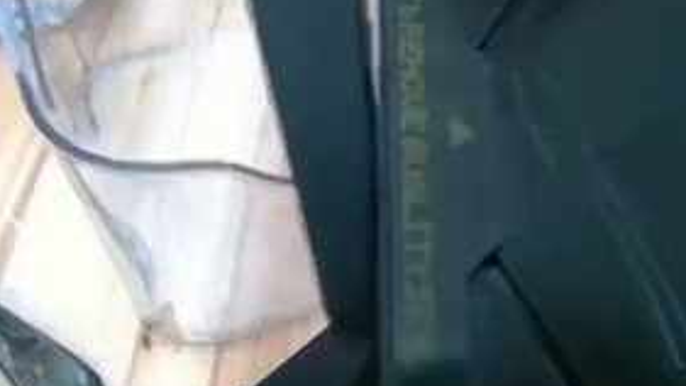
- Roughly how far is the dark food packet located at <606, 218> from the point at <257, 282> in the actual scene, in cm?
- 22.2 cm
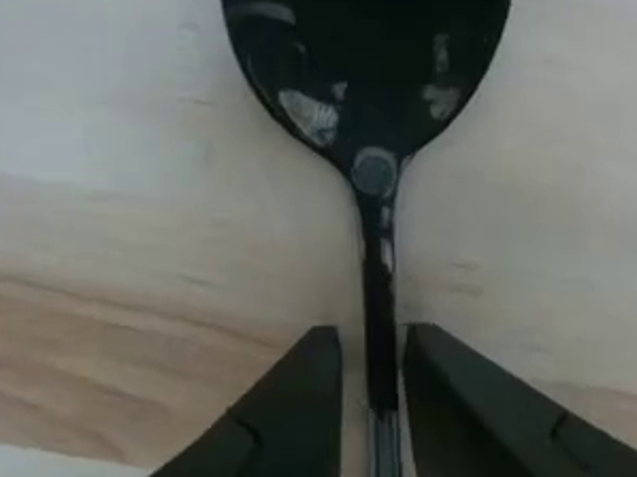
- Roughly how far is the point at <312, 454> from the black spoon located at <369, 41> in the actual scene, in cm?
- 5.9 cm
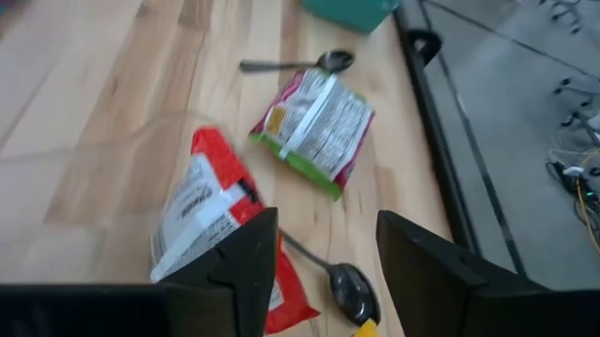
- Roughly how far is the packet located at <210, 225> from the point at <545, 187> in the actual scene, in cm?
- 268.9 cm
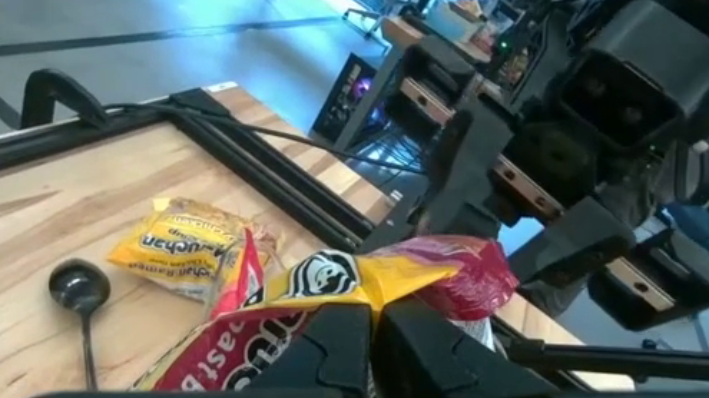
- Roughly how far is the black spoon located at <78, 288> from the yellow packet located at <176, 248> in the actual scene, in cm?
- 8.1 cm
